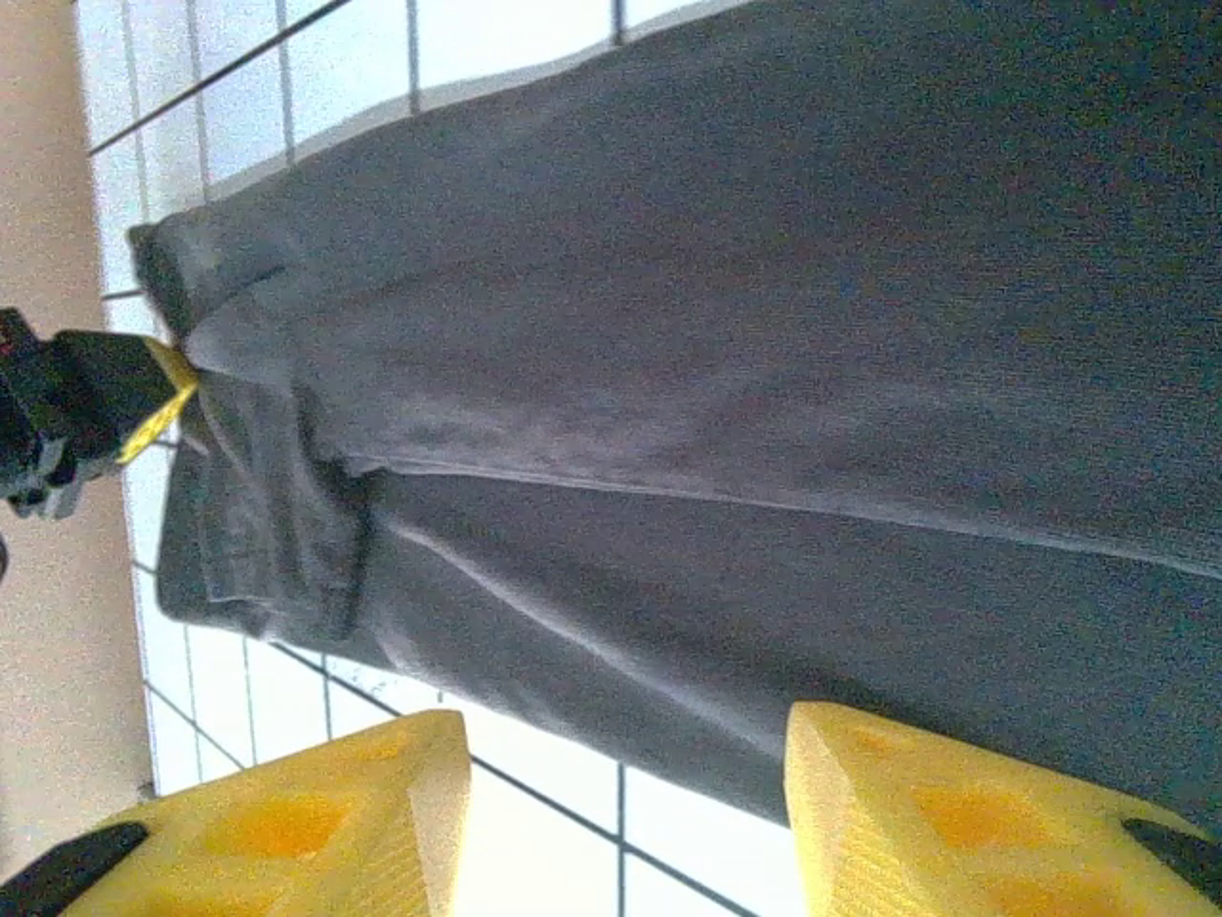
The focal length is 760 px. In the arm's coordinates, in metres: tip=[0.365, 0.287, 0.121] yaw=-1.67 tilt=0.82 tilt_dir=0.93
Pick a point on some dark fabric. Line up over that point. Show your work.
Dark fabric: at (722, 373)
Spot straight below the gripper: (934, 590)
Error right in the image ≈ -0.048 m
Error up in the image ≈ 0.050 m
Image right, in the arm's axes = (cos(yaw), sin(yaw)) = (cos(-1.67), sin(-1.67)) = (-0.099, -0.995)
Image up, in the arm's axes = (-sin(yaw), cos(yaw)) = (0.995, -0.099)
Move = error right × image right + error up × image up = -0.048 × (-0.099, -0.995) + 0.050 × (0.995, -0.099) = (0.055, 0.043) m
New position = tip + move = (0.365, 0.287) + (0.055, 0.043) = (0.420, 0.330) m
Distance to move = √(0.055² + 0.043²) = 0.070 m
Lined up to begin with (within 0.02 m)? 0.070 ≥ 0.02, so no
